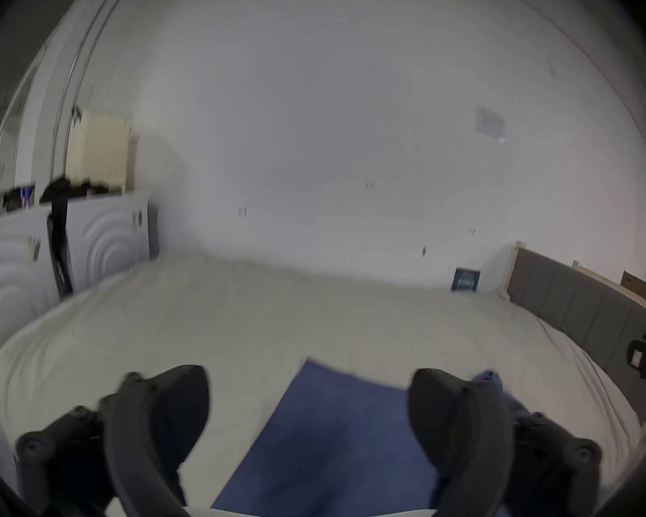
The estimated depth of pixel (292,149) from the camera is 1046 mm.
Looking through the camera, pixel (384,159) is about 1027 mm away.
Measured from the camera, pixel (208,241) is 1199 mm away.
